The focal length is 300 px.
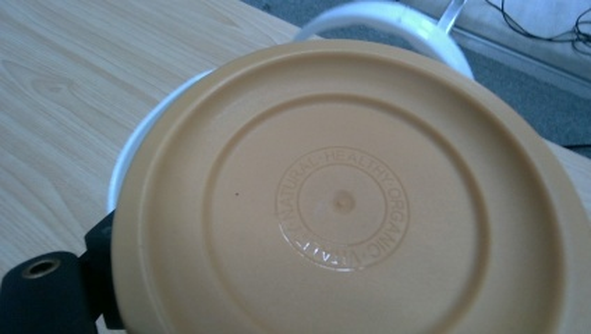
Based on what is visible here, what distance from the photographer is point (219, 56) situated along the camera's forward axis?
30.1cm

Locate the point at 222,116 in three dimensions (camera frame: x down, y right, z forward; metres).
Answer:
(-0.014, -0.021, 0.087)

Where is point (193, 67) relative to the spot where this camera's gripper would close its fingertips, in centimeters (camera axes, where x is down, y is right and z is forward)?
(-10.2, -10.7, 17.8)

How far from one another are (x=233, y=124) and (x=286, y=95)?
1.8 cm

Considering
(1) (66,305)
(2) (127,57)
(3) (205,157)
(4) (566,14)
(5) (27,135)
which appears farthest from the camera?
(4) (566,14)

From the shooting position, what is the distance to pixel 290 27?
334 mm

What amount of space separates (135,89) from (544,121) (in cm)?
161.9

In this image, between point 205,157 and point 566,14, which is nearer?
point 205,157

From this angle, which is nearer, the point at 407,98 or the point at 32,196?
the point at 407,98

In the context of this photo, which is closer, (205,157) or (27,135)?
(205,157)

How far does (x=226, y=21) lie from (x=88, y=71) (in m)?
0.145

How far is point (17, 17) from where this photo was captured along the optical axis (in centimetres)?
29.8

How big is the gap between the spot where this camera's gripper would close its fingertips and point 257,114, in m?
0.037

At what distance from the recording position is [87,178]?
0.224 m

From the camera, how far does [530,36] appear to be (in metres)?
1.598

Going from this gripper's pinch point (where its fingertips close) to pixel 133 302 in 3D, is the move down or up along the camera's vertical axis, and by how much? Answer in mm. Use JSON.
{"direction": "down", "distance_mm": 20}

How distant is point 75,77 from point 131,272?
0.932 ft

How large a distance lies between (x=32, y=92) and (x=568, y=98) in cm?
190.1

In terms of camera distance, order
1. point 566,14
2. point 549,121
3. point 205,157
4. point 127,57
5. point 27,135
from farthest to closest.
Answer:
point 566,14 > point 549,121 > point 127,57 > point 27,135 > point 205,157

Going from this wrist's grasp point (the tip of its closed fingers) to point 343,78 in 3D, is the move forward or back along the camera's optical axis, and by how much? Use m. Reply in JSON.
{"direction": "back", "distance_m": 0.019}

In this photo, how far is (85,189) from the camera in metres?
0.220

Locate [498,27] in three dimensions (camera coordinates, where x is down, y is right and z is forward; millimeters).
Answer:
(-748, 1088, 1608)

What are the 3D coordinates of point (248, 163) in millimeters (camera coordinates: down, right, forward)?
(-1, -13, 86)

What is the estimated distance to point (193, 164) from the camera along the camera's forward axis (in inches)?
3.17

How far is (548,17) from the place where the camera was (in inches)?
66.76

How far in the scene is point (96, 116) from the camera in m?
0.252

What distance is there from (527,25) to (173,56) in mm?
2047
